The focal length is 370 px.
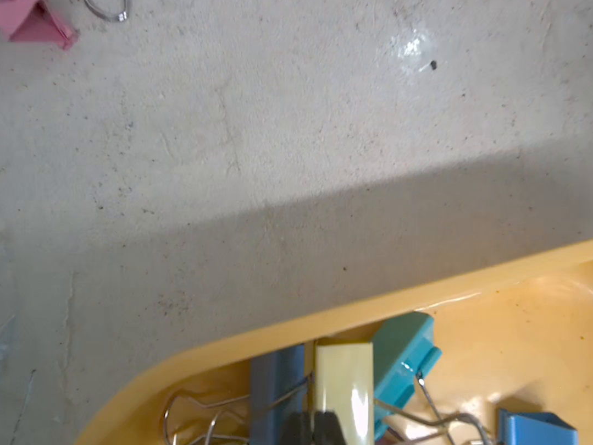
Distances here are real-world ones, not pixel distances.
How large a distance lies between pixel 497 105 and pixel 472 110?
0.014 metres

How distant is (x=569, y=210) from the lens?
0.176 meters

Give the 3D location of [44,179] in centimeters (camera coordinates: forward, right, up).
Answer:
(15.8, -10.3, 1.7)

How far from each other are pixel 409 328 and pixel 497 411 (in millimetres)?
62

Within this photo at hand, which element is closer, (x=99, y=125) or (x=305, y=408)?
(x=305, y=408)

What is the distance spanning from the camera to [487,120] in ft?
0.581

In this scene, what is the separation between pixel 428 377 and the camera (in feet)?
0.521

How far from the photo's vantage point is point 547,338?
0.544 ft

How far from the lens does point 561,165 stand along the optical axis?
0.178 m

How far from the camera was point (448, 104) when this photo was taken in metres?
0.176

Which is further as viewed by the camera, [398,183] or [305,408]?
[398,183]

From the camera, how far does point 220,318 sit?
157mm

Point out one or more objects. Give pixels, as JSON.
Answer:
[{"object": "yellow clip", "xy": [345, 393]}]

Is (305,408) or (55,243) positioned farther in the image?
(55,243)

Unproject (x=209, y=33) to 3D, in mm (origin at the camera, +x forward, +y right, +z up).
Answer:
(170, -39, 80)

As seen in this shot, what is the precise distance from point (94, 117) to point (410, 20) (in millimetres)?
152

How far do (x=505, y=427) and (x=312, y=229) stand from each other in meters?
0.116

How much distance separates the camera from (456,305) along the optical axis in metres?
0.164
